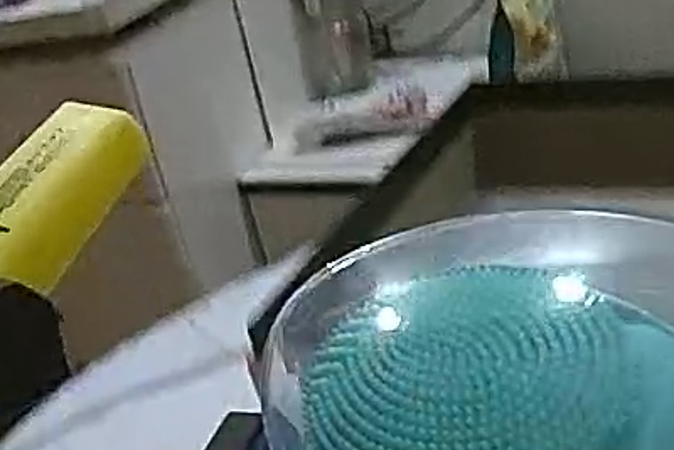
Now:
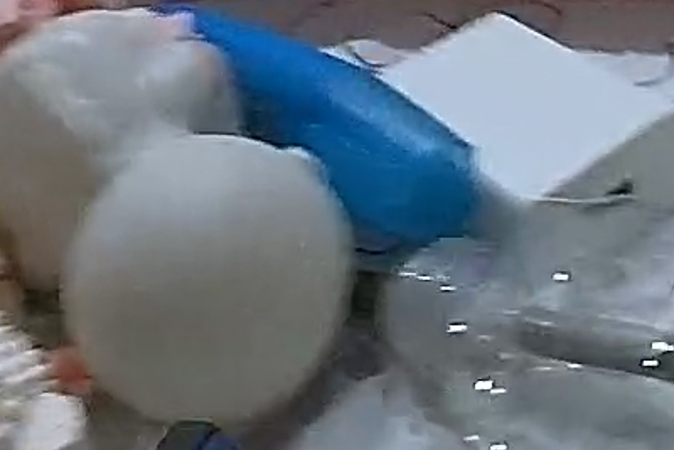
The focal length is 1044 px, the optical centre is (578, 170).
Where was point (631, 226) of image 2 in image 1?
out of view
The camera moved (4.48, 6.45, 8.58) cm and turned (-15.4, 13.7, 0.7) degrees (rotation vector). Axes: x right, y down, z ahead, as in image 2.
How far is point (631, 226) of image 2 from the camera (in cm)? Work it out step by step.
Match in image 1: out of view, so can't triangulate
Estimated depth ≈ 17.0 cm
